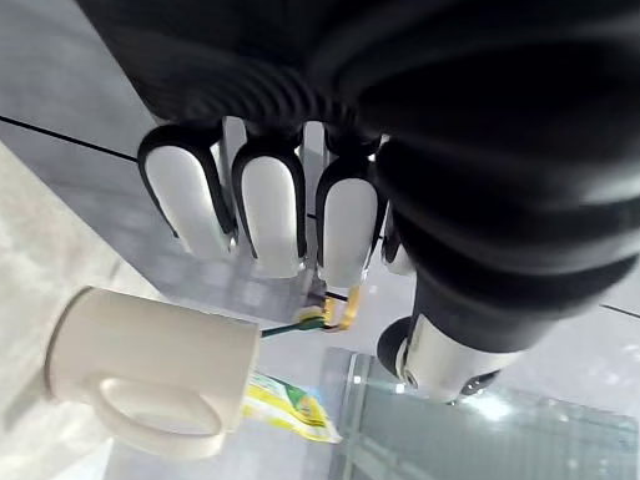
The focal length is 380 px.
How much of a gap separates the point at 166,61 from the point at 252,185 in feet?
0.12

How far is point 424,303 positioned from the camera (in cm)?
8.7

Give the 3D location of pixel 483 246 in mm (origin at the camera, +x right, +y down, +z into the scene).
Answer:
(28, 1, 63)

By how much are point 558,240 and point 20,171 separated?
0.579 ft

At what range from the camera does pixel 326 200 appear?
93 millimetres

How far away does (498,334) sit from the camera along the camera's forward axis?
0.08m

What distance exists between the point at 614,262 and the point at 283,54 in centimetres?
6.8

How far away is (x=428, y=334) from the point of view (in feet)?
0.32

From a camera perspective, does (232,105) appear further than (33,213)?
No

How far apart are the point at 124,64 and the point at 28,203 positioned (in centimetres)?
11.5

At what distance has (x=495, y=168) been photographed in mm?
58

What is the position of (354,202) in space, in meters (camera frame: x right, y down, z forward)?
(0.008, -0.009, 0.091)

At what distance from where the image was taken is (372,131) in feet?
0.23

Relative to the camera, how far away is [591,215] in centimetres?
6.0

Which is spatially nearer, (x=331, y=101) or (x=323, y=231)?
(x=331, y=101)

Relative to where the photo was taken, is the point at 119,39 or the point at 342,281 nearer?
the point at 119,39

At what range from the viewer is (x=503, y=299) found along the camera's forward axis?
2.70 inches
